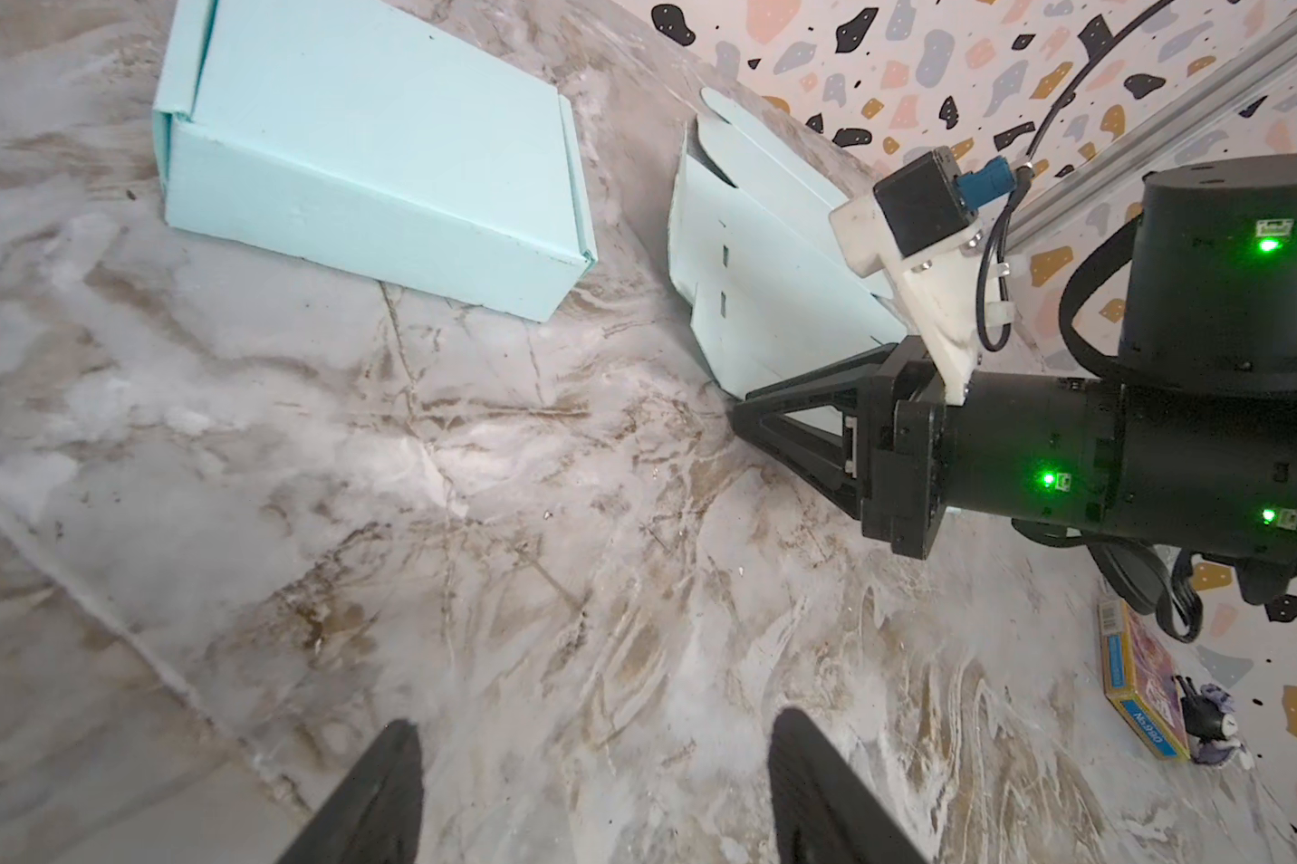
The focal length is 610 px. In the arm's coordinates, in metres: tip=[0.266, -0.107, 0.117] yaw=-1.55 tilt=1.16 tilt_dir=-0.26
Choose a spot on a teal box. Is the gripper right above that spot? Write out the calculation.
Teal box: pixel (355, 145)
Where the gripper would land: (376, 810)
Offset right in the picture ≈ -0.056 m
Offset up in the picture ≈ 0.184 m
Picture right, in the arm's axes = (cos(yaw), sin(yaw)) = (cos(-1.55), sin(-1.55)) = (0.021, -1.000)
Picture up, in the arm's axes = (-sin(yaw), cos(yaw)) = (1.000, 0.021)
Move = offset right * picture right + offset up * picture up = -0.056 * (0.021, -1.000) + 0.184 * (1.000, 0.021) = (0.183, 0.060) m
New position = tip + move = (0.266, -0.107) + (0.183, 0.060) = (0.449, -0.047) m
Distance to move = sqrt(0.183^2 + 0.060^2) = 0.193 m
Lined up (within 0.02 m)? 0.193 >= 0.02, so no
